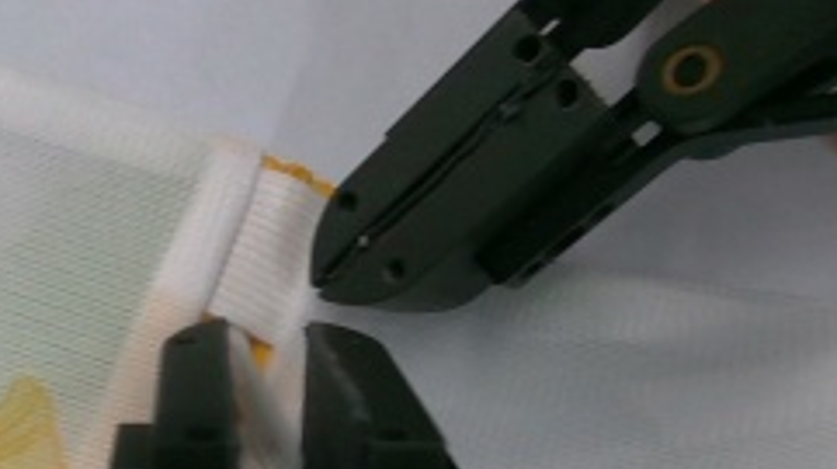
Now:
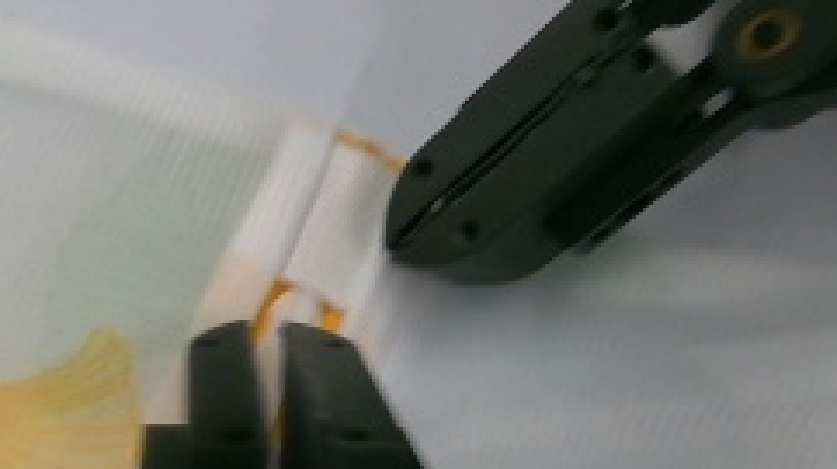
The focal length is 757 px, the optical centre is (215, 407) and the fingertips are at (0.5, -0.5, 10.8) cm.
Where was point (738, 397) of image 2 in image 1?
[677, 433]
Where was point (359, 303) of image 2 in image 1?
[287, 340]
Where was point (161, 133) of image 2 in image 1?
[80, 161]
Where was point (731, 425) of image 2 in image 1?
[666, 467]
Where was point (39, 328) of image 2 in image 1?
out of view
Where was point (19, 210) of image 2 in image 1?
out of view
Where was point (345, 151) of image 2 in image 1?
[273, 175]
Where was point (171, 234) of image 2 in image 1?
[93, 269]
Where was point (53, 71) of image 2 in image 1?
out of view
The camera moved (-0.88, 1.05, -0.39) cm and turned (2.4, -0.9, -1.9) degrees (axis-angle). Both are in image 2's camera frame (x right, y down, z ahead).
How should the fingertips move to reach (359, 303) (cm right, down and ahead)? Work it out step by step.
In image 1: (287, 340)
Lens distortion: small
Corrected for the turn = (287, 340) rotated by (-2.4, 0.9, 1.9) degrees = (300, 374)
Shift in y = 374 - 303 = 71 px
Pixels from centre = 374 - 407 = -33 px
Depth = (focal length * move down - pixels from centre * move ahead) / shift = (757 * 1.05 - (-33) * (-0.39)) / 71 = (794.85 - 12.87) / 71 = 781.98 / 71 = 11.0 cm
Right of the camera = (x - centre x) * depth / focal length = (359 - 215) * 11.0 / 757 = 2.1 cm
Down from the camera = (y - centre y) * depth / focal length = (303 - 407) * 11.0 / 757 = -1.5 cm
From the fingertips = (right, down, depth) - fingertips = (2.1, -1.5, 11.0) - (0.5, -0.5, 10.8) = (1.6, -1.0, 0.2) cm
Between the fingers? maybe
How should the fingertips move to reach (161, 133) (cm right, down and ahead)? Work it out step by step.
In image 1: (80, 161)
Lens distortion: small
Corrected for the turn = (80, 161) rotated by (-2.4, 0.9, 1.9) degrees = (101, 192)
Shift in x = 101 - 161 = -60 px
Pixels from centre = 101 - 215 = -114 px
Depth = (focal length * move right - pixels from centre * move ahead) / shift = (757 * (-0.88) - (-114) * (-0.39)) / (-60) = (-666.16 - 44.46) / (-60) = -710.62 / (-60) = 11.8 cm
Right of the camera = (x - centre x) * depth / focal length = (161 - 215) * 11.8 / 757 = -0.8 cm
Down from the camera = (y - centre y) * depth / focal length = (133 - 407) * 11.8 / 757 = -4.3 cm
From the fingertips = (right, down, depth) - fingertips = (-0.8, -4.3, 11.8) - (0.5, -0.5, 10.8) = (-1.3, -3.8, 1.0) cm
Between the fingers? no
